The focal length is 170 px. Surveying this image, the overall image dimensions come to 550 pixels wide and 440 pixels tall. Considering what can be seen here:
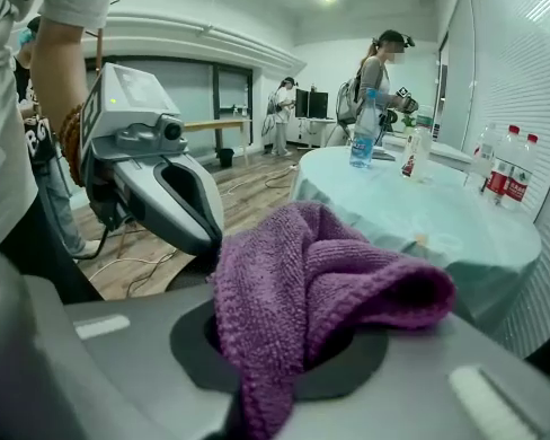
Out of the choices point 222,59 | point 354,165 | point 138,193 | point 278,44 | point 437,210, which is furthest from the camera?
point 278,44

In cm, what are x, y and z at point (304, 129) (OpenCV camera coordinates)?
(79.2, -241.5, 409.3)

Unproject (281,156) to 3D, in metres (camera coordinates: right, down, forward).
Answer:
(0.129, -1.406, 3.592)

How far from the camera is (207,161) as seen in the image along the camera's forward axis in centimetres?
316.5

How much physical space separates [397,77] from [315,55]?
229.2 cm

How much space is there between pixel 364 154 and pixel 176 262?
127.0cm

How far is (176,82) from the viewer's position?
2.232 metres

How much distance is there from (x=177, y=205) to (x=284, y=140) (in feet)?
12.776

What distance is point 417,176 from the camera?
38.4cm

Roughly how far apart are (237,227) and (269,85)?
4.130m

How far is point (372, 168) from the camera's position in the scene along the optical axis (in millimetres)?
478

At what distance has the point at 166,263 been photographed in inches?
43.30

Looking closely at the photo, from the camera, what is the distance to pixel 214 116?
3.163 m

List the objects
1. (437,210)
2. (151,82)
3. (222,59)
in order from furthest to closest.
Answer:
(222,59) > (437,210) > (151,82)

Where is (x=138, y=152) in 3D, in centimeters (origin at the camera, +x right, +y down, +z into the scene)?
(-13.3, -5.8, 13.1)

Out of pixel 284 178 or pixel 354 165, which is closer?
pixel 354 165

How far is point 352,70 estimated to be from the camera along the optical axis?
114.85 inches

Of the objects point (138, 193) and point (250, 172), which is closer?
point (138, 193)

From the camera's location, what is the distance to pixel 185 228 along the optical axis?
124 mm

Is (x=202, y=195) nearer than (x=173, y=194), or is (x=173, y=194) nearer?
(x=173, y=194)

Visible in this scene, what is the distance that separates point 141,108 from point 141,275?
124.9cm

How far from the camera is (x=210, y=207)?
15.5 cm

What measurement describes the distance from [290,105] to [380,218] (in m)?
3.701
